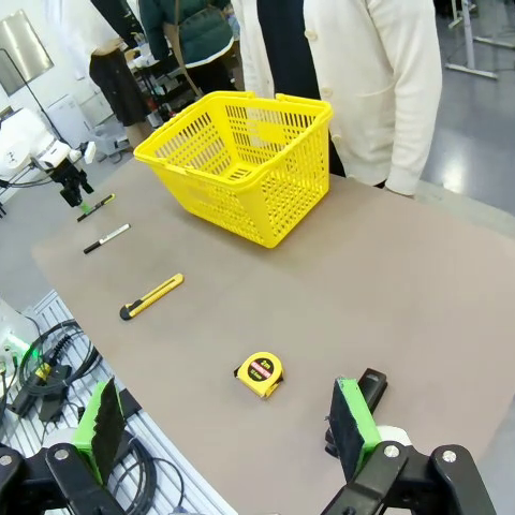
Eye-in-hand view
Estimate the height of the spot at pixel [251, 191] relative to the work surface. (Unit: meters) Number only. 0.161
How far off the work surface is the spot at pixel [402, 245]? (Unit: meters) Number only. 0.000
